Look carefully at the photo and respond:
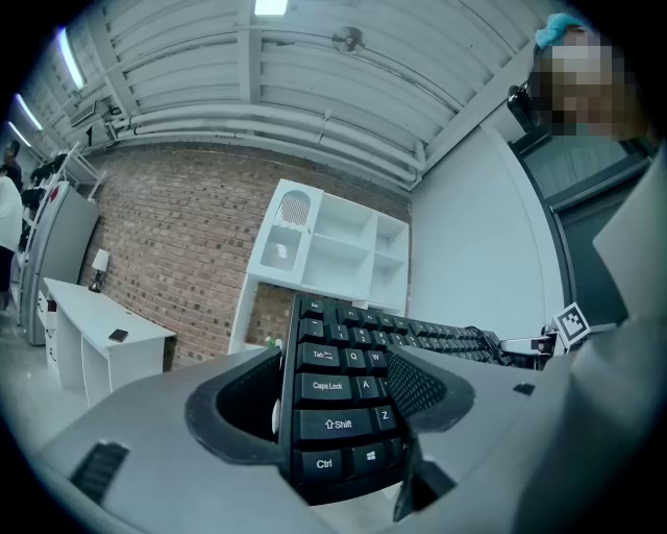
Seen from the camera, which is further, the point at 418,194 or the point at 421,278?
the point at 418,194

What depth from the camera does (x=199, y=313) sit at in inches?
35.67

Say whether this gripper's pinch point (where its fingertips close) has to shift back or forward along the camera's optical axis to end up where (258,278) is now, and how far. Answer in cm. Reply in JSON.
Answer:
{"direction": "forward", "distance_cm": 77.7}

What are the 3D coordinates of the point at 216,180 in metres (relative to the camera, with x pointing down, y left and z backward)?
(-0.800, 1.072, -1.141)

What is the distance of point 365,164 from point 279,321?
163.1 centimetres

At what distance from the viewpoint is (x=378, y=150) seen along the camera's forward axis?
4.273ft

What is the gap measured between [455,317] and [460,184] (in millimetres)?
1111

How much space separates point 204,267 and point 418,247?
1.88 meters

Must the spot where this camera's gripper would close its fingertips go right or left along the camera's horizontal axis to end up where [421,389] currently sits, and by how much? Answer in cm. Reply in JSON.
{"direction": "right", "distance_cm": 4.0}

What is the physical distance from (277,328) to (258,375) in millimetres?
1089

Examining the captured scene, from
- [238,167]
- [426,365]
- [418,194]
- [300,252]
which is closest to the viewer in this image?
[426,365]

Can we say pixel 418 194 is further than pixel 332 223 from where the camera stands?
Yes

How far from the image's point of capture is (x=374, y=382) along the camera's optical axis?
0.10 m

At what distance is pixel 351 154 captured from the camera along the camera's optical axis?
4.143ft

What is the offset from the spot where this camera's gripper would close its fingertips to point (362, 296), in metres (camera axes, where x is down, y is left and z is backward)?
(0.123, -0.170, -0.825)

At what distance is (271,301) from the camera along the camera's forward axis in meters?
1.07

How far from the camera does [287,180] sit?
3.122 feet

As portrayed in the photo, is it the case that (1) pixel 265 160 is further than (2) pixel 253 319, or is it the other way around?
(1) pixel 265 160

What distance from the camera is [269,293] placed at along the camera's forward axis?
1078 mm

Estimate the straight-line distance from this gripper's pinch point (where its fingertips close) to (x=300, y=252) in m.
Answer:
0.79

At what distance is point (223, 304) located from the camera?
0.97m

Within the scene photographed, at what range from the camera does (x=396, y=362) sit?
0.10m

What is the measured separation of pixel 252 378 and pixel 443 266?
56.07 inches

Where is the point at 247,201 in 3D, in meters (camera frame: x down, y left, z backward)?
(-0.560, 0.723, -1.179)

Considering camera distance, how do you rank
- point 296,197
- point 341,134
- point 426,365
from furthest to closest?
point 341,134 → point 296,197 → point 426,365

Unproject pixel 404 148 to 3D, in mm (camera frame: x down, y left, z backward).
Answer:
(-1327, -800, -1410)

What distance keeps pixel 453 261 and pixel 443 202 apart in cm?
58.5
